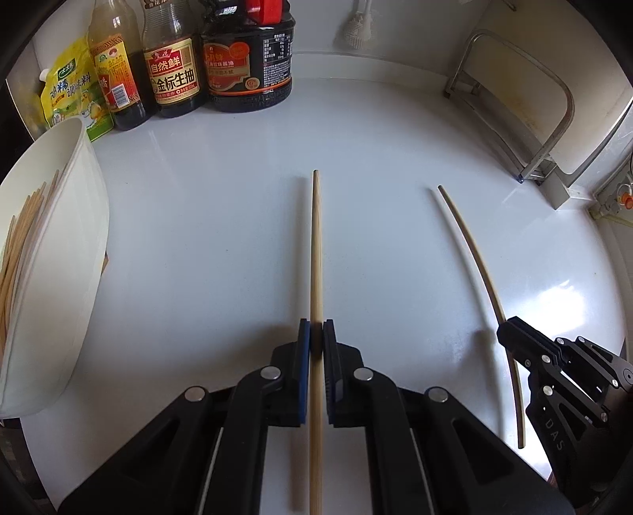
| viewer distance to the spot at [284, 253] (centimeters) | 15.5 |
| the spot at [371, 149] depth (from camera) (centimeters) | 21.0 |
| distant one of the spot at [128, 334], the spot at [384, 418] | spot at [128, 334] |
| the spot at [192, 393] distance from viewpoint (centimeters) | 6.5 |
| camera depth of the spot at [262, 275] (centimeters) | 14.8 |
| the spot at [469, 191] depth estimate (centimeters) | 20.4 |
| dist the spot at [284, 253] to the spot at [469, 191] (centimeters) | 19.5 |
